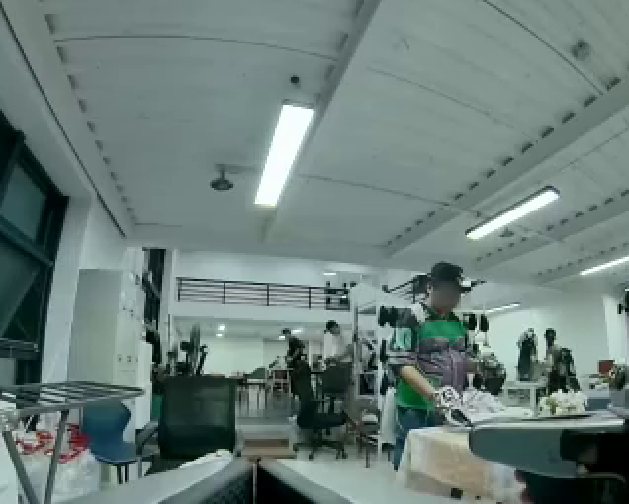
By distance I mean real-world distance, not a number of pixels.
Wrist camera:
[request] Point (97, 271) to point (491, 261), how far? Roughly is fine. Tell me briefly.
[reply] ~5.3m
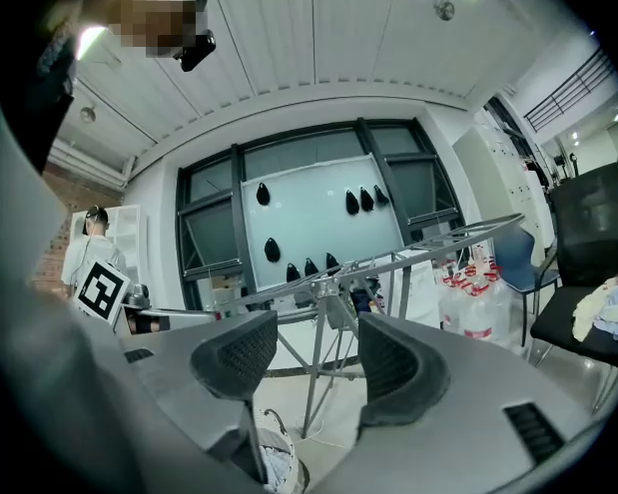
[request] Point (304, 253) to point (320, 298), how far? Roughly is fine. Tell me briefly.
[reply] ~1.1m
